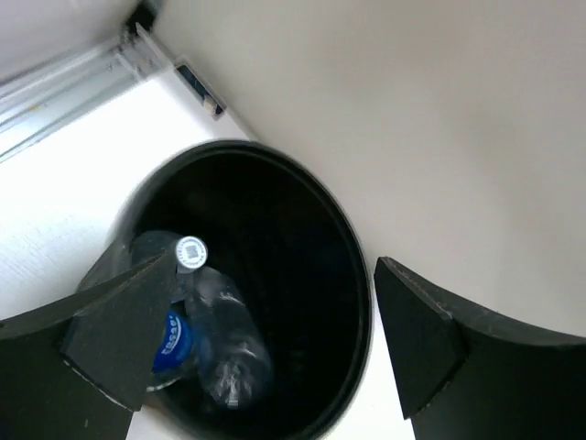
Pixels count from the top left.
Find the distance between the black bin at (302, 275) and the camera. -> approximately 39 cm
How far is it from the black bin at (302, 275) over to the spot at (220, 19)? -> approximately 43 cm
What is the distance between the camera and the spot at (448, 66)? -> approximately 47 cm
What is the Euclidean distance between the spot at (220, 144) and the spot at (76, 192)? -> approximately 28 cm
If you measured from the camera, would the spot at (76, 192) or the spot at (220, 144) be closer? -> the spot at (220, 144)
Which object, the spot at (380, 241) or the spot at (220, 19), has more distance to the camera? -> the spot at (380, 241)
